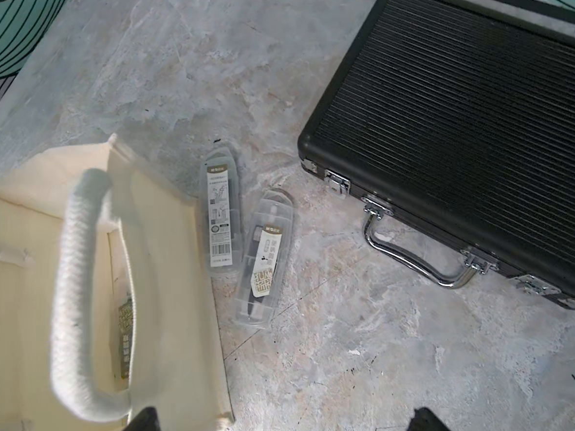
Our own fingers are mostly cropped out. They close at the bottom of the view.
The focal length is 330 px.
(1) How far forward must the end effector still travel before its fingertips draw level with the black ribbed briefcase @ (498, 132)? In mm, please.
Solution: 255 millimetres
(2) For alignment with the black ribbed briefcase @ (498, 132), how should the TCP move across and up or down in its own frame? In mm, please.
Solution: 205 millimetres right, 35 millimetres up
